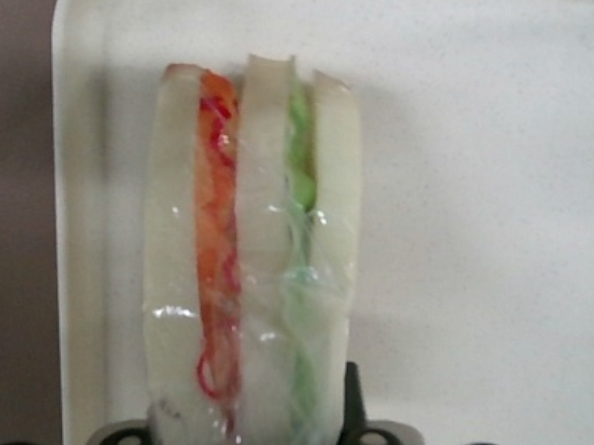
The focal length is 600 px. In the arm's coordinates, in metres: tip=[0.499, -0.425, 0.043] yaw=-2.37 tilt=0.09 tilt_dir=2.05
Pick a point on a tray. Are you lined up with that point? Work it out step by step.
Tray: pixel (582, 299)
Spot straight below the gripper: (270, 392)
Offset right in the image ~ 0.100 m
Offset up in the image ~ 0.008 m
Image right, in the arm's axes = (cos(yaw), sin(yaw)) = (cos(-2.37), sin(-2.37)) = (-0.717, -0.697)
Image up, in the arm's axes = (-sin(yaw), cos(yaw)) = (0.697, -0.717)
Move = offset right * image right + offset up * image up = 0.100 * (-0.717, -0.697) + 0.008 * (0.697, -0.717) = (-0.066, -0.075) m
Target = tip + move = (0.499, -0.425) + (-0.066, -0.075) = (0.433, -0.500) m
Length of the move = sqrt((-0.066)**2 + (-0.075)**2) = 0.100 m
Lined up (within 0.02 m)? 0.100 >= 0.02, so no
